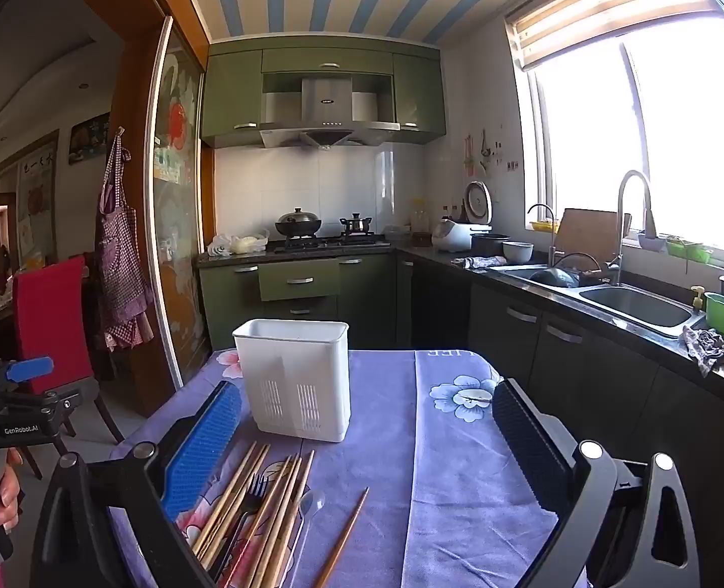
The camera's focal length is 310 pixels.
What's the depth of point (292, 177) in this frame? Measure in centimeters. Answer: About 228.2 cm
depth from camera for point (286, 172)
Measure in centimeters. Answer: About 226.2 cm
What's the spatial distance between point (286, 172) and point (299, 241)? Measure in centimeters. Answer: About 61.6 cm
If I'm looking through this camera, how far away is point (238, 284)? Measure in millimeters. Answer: About 1824 mm
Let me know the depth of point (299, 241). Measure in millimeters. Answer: About 2136 mm
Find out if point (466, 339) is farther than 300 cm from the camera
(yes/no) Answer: No
